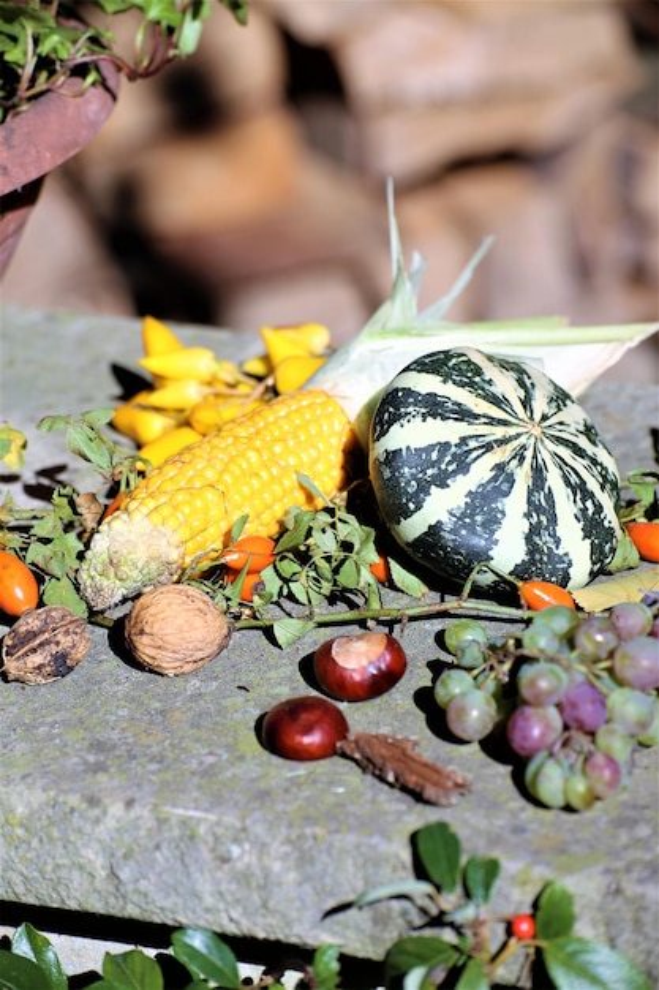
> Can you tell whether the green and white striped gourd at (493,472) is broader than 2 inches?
Yep.
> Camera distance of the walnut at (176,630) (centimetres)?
71.1 centimetres.
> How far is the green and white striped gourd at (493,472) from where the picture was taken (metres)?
0.738 metres.
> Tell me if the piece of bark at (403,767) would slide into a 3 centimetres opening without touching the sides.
Yep.
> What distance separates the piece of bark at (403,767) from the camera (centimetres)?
65.4 centimetres.
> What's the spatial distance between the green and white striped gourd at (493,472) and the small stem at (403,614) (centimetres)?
6.5 centimetres.
